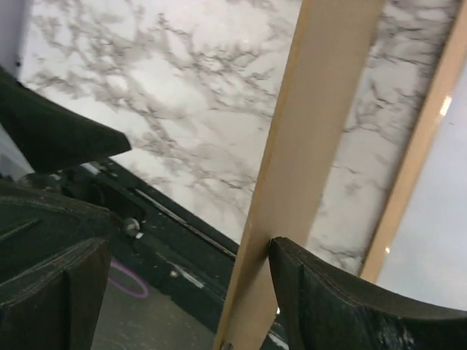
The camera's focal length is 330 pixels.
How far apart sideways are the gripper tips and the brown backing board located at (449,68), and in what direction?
My estimate is 229 mm right.
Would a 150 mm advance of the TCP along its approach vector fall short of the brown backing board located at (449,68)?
Yes.
